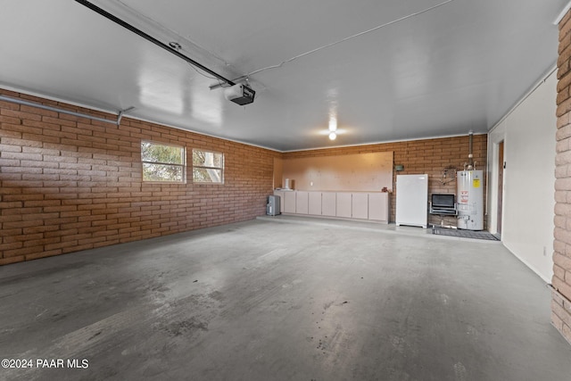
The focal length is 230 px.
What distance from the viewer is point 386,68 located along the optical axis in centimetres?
292

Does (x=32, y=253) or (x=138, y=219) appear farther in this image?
(x=138, y=219)

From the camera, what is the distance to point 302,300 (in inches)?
100.0

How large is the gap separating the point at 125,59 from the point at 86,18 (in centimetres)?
72

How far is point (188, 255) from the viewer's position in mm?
4152

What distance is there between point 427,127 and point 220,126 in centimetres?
537

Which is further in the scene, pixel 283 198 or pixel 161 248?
pixel 283 198

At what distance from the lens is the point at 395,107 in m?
4.40

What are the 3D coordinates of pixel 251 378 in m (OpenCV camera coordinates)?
(-0.22, 1.23, 1.48)

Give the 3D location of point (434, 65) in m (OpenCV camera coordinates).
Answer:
(1.87, -1.56, 2.83)

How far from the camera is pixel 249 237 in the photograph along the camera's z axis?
5594mm

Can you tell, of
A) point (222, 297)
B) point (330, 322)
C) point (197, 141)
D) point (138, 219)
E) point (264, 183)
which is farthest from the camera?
point (264, 183)

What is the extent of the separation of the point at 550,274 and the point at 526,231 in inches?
35.0

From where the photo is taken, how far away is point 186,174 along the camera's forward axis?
6348mm

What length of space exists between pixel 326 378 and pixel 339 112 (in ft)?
14.6

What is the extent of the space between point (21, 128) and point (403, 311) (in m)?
6.24

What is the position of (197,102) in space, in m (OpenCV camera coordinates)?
(-1.63, -1.64, 4.20)

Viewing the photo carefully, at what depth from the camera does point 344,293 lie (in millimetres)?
2709

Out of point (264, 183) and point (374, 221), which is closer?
point (374, 221)

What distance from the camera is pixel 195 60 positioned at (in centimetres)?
278

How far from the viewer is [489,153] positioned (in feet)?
20.0

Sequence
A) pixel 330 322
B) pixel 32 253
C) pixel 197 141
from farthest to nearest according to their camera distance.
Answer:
pixel 197 141, pixel 32 253, pixel 330 322

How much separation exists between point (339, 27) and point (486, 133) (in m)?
6.51
